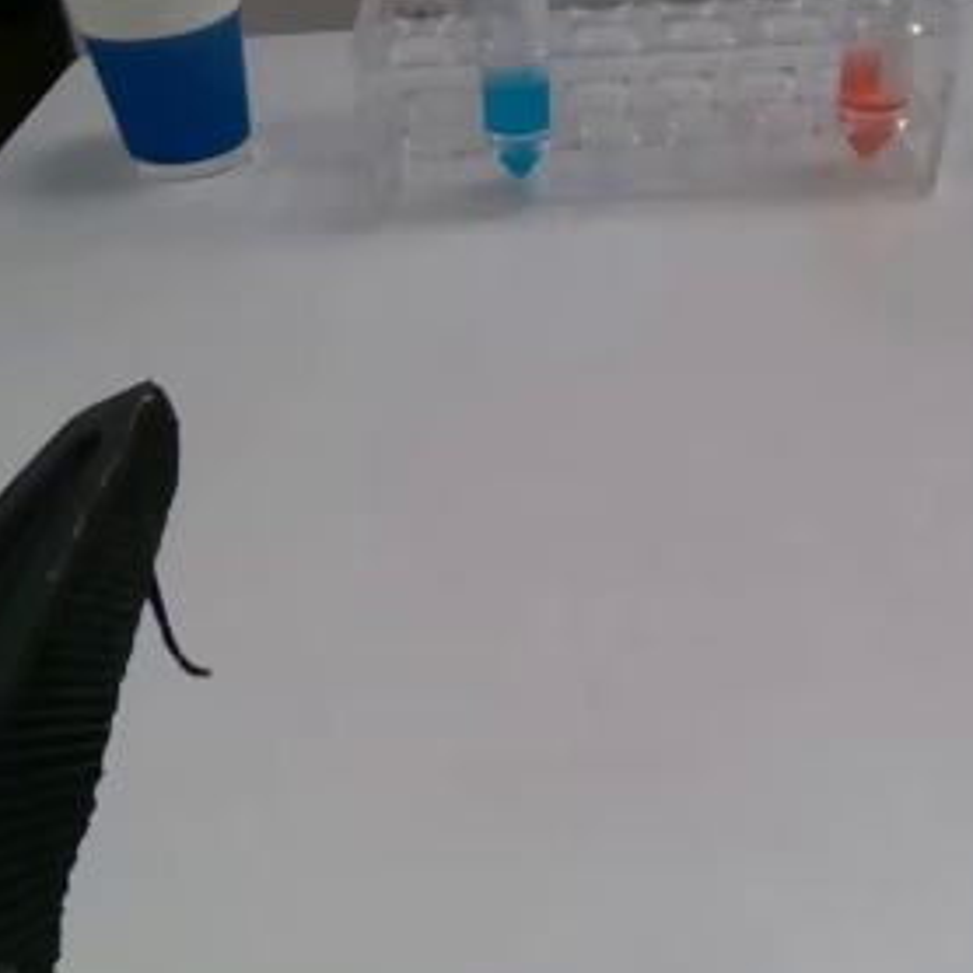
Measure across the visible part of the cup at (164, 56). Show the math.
Physical size ≈ 6.3 cm
Edge pixels: (92, 62), (238, 50)
Apparent size = √((238 - 92)² + (62 - 50)²) = 146 px
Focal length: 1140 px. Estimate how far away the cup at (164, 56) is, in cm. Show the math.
Distance = focal length × physical size / apparent size = 1140 × 6.3 / 146 = 49.2 cm
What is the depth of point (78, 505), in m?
0.09
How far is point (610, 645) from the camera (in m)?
0.29
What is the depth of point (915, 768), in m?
0.26
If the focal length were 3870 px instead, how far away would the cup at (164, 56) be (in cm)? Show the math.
Distance = focal length × physical size / apparent size = 3870 × 6.3 / 146 = 167.0 cm
